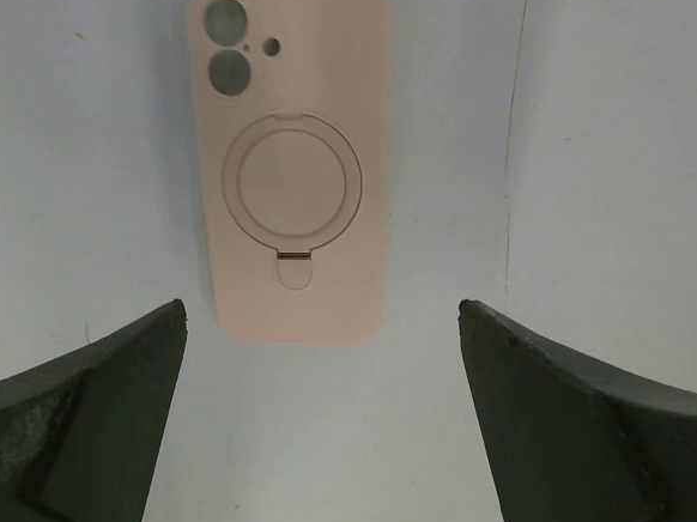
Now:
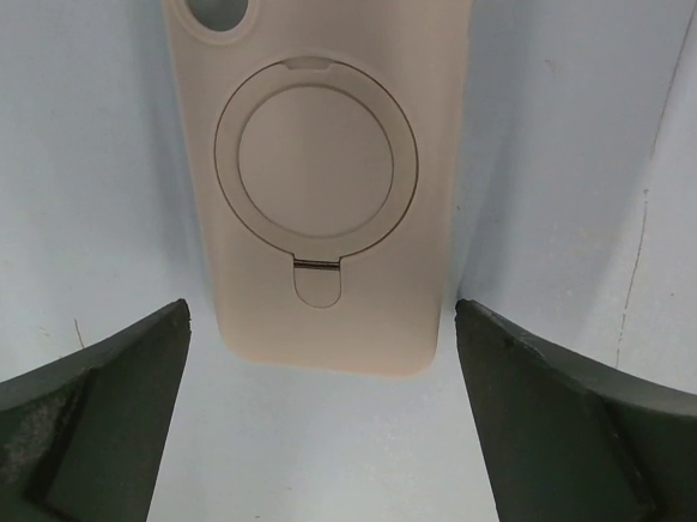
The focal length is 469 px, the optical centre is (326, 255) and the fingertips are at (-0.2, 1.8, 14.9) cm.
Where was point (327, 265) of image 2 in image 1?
[301, 255]
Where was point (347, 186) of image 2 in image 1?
[315, 197]
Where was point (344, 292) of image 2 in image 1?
[314, 276]
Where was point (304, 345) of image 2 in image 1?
[283, 322]
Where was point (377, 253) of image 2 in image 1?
[337, 244]
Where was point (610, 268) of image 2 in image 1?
[492, 252]
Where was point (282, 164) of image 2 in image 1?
[270, 183]
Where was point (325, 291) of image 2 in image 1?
[299, 276]
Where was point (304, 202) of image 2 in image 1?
[285, 210]
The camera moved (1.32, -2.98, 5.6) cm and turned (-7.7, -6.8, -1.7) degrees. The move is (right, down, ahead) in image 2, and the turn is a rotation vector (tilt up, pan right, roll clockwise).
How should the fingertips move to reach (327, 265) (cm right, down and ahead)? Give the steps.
In image 1: (301, 255)
Lens distortion: small
Corrected for the turn = (301, 255) rotated by (7.7, 6.8, 1.7) degrees = (358, 192)
Disparity in y = 192 - 265 = -73 px
Pixels from centre = 192 - 255 = -63 px
Depth = (focal length * move down - pixels from centre * move ahead) / disparity = (469 * (-2.98) - (-63) * 5.6) / (-73) = (-1397.62 - (-352.8)) / (-73) = -1044.82 / (-73) = 14.3 cm
Right of the camera = (x - centre x) * depth / focal length = (327 - 326) * 14.3 / 469 = 0.0 cm
Down from the camera = (y - centre y) * depth / focal length = (265 - 255) * 14.3 / 469 = 0.3 cm
Offset = (right, down, depth) - fingertips = (0.0, 0.3, 14.3) - (-0.2, 1.8, 14.9) = (0.2, -1.5, -0.6) cm
Between the fingers? maybe
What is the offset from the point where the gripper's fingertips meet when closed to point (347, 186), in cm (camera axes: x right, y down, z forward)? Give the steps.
In image 1: (315, 197)
Lens distortion: small
Corrected for the turn = (315, 197) rotated by (7.7, 6.8, 1.7) degrees = (374, 132)
Disparity in y = 132 - 186 = -54 px
Pixels from centre = 132 - 255 = -123 px
Depth = (focal length * move down - pixels from centre * move ahead) / disparity = (469 * (-2.98) - (-123) * 5.6) / (-54) = (-1397.62 - (-688.8)) / (-54) = -708.82 / (-54) = 13.1 cm
Right of the camera = (x - centre x) * depth / focal length = (347 - 326) * 13.1 / 469 = 0.6 cm
Down from the camera = (y - centre y) * depth / focal length = (186 - 255) * 13.1 / 469 = -1.9 cm
Offset = (right, down, depth) - fingertips = (0.6, -1.9, 13.1) - (-0.2, 1.8, 14.9) = (0.8, -3.7, -1.8) cm
Between the fingers? no
